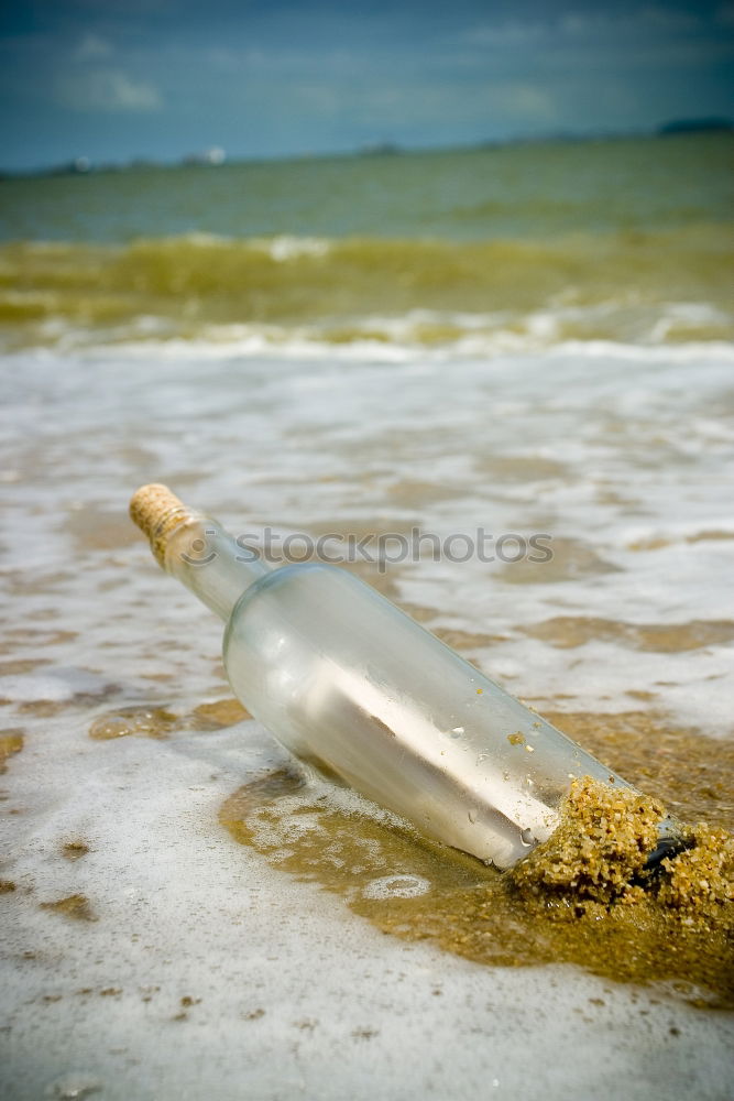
**Question:** Could you tell me how far apart the surface at [17, 769] and the cork stopper seen at [159, 515] really are? No need to be exact. Spell it out.
**Answer:** One hundred thirty millimetres

**Question:** Need depth of the cork stopper from the camera. No need to be exact. Spell it out.
**Answer:** Six hundred forty-nine millimetres

**Question:** What's the depth to the surface at [436, 917]? No need to be exact. Spell it out.
**Answer:** Five hundred forty-seven millimetres

**Question:** From this vantage point, how far off is the surface at [23, 916]? No need to be exact. Spell it out.
**Answer:** Five hundred sixty-one millimetres

**Question:** Give the 3D distance separating the surface at [234, 826] and the surface at [23, 916]. No need to be exact. Spell it out.
**Answer:** Ninety-four millimetres

**Question:** What's the camera's distance to the surface at [17, 769]? No need to be exact. Spell it out.
**Answer:** Six hundred seventy-two millimetres

**Question:** Checking: how far is the surface at [234, 826] from my camera right now? No need to be exact. Spell it out.
**Answer:** Six hundred sixteen millimetres

